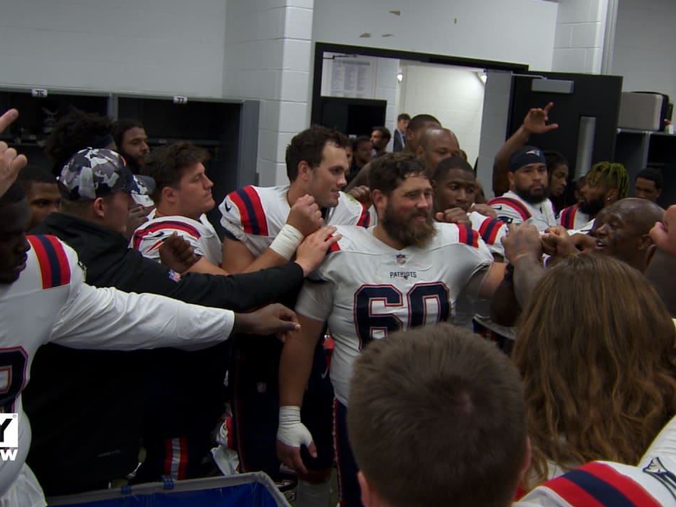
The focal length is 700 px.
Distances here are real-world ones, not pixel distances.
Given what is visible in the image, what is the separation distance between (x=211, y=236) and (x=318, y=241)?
825 millimetres

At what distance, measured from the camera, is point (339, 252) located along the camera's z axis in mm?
2534

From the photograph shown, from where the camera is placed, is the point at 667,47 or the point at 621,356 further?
the point at 667,47

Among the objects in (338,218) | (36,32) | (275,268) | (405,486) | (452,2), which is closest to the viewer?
(405,486)

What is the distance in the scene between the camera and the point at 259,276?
2.32m

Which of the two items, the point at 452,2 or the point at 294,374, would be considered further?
the point at 452,2

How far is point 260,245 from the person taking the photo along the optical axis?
3032 millimetres

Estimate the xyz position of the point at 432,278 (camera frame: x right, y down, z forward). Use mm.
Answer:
(346, 91, 2561)

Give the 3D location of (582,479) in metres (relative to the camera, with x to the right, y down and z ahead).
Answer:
(0.34, 0.32, 0.97)

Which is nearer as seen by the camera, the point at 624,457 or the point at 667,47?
the point at 624,457

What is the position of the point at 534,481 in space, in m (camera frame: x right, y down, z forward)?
(0.34, 0.40, 1.21)

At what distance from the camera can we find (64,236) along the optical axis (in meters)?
2.12

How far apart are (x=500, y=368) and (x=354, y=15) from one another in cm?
596

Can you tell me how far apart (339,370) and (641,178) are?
431cm

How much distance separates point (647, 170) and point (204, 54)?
400cm

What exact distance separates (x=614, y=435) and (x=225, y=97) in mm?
5559

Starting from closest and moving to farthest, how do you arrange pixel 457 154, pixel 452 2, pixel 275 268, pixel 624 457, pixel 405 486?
pixel 405 486, pixel 624 457, pixel 275 268, pixel 457 154, pixel 452 2

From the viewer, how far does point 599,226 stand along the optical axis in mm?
2633

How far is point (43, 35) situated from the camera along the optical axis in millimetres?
5677

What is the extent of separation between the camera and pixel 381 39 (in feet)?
21.5

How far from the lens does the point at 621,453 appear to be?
48.0 inches

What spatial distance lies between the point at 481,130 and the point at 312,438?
5567 millimetres

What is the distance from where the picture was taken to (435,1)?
675 cm
